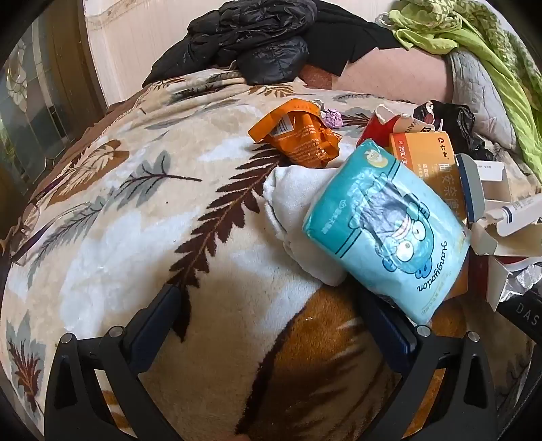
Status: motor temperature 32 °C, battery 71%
**Depth reading at the fleecy cream leaf-print blanket at pixel (142, 210) in mm? Tell me briefly.**
Depth: 146 millimeters.

**Give the depth of the point at (192, 312) relative to the camera. (Unit: mm) Tell me briefly.**
That's 99 millimeters.

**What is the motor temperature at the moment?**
It's 32 °C.

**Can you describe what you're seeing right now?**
A black gripper is reaching over a cream blanket with a leaf print, with a teal cartoon packet, a crumpled orange wrapper and a jumble of boxes and packaging on the right, and dark clothing and green fabric at the back.

**Am I right that the crumpled orange foil wrapper at pixel (298, 132) is closer to the camera than the point at pixel (291, 210), or not? True or false?**
false

**I'd like the distance from the camera to the soft teal cartoon-printed packet at pixel (386, 227). (Unit: mm) Tell me briefly.**
Approximately 71 millimeters.

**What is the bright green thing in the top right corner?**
It looks like a piece of bright green patterned fabric.

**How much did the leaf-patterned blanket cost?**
I can't tell its price from a photo.

